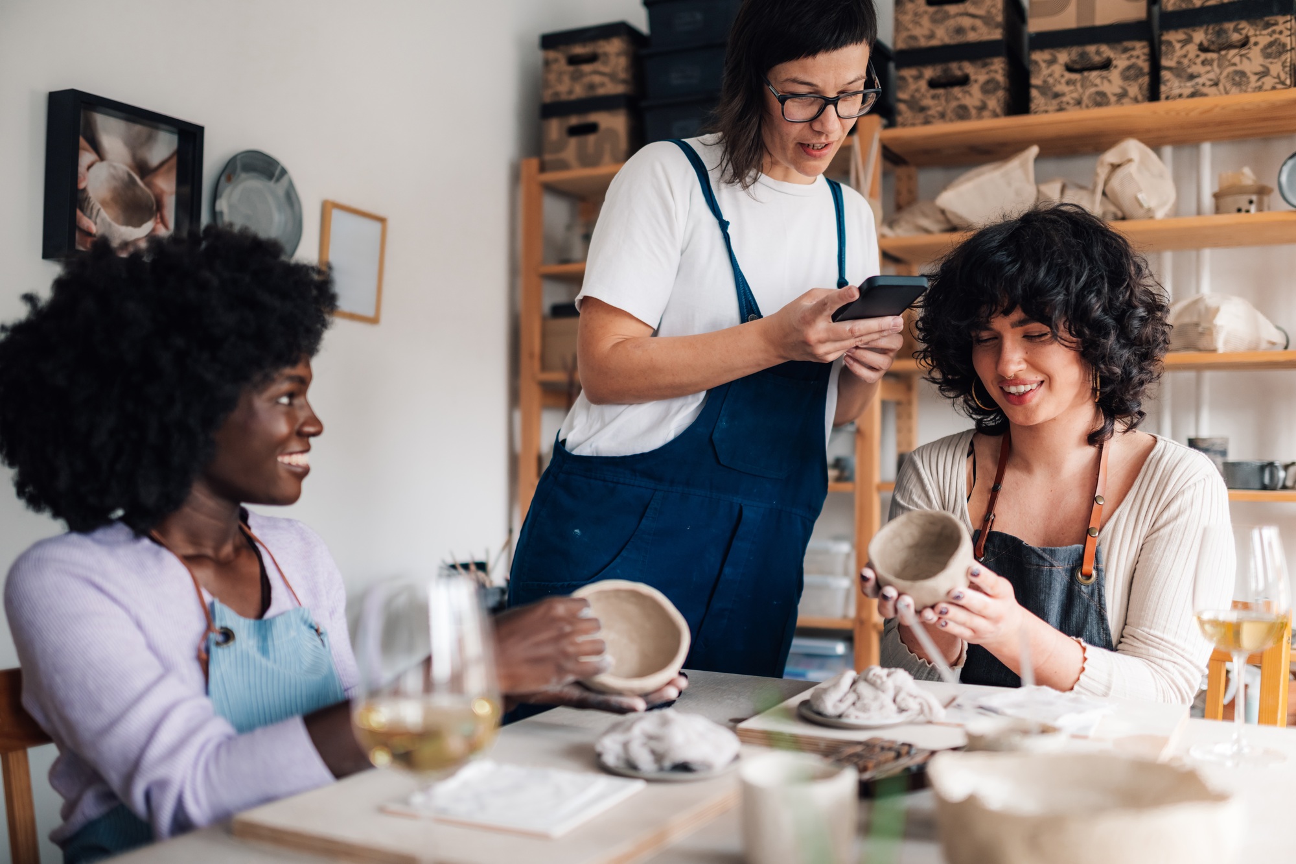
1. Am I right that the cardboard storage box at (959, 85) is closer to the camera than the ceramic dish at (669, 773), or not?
no
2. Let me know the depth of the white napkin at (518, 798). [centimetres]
142.6
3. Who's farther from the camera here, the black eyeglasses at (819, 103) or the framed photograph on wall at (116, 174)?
framed photograph on wall
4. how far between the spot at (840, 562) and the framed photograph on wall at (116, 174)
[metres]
1.700
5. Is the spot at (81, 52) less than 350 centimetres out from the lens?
yes
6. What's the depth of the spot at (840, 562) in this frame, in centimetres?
363.0
